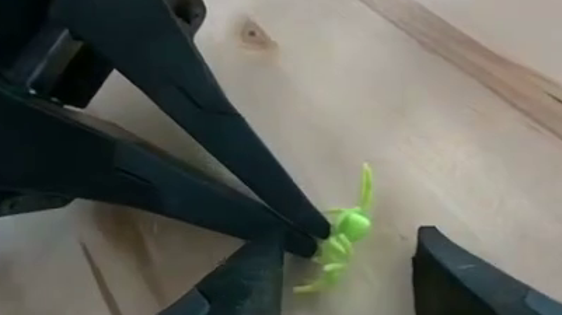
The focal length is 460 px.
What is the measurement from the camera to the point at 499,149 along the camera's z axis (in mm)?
113

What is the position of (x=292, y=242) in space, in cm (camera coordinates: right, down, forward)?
(0.3, 2.0, 10.7)

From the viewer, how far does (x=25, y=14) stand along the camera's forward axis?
0.103 meters

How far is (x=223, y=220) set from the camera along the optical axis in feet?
0.345

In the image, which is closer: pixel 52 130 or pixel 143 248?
pixel 52 130

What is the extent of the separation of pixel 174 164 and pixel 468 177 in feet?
0.236

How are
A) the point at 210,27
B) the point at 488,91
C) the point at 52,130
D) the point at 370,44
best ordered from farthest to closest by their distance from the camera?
1. the point at 210,27
2. the point at 370,44
3. the point at 488,91
4. the point at 52,130

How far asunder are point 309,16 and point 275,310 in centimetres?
10.2

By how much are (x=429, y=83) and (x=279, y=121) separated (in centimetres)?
4.5

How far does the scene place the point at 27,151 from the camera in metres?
0.095

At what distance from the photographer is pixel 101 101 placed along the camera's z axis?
6.50 inches

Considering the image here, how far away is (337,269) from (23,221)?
0.102 meters

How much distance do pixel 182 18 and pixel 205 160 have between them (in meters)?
0.041

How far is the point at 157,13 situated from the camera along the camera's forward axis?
97mm

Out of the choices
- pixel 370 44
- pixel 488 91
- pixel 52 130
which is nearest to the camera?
pixel 52 130

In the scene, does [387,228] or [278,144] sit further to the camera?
[278,144]

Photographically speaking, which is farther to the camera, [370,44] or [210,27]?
[210,27]

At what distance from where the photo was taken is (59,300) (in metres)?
0.128

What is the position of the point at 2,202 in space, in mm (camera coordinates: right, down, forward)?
(-63, 10, 106)

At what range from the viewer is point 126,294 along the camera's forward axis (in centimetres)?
12.3

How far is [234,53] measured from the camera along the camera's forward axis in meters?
0.159

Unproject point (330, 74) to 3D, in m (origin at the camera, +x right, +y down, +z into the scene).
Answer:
(0.016, -0.026, 0.142)

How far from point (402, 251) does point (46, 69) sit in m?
0.095
